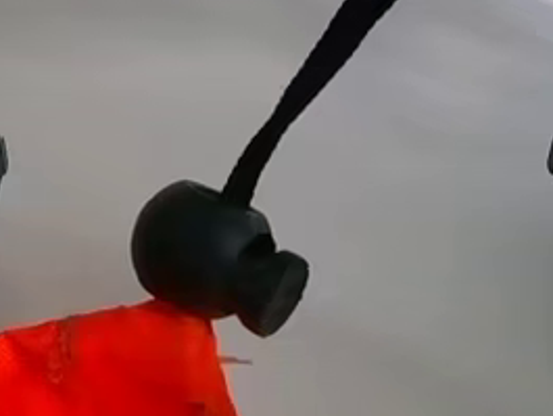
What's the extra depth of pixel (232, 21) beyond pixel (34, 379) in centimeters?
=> Around 11.6 centimetres, I think.
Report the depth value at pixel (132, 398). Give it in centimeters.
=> Its depth is about 12.4 centimetres.
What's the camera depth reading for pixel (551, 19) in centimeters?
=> 39.4 centimetres or so.
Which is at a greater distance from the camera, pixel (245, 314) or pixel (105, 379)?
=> Pixel (105, 379), I'd say.
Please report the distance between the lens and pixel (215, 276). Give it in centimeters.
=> Close to 10.0 centimetres.
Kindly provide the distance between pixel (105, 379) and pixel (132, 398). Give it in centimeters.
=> Roughly 0.5 centimetres in a straight line.
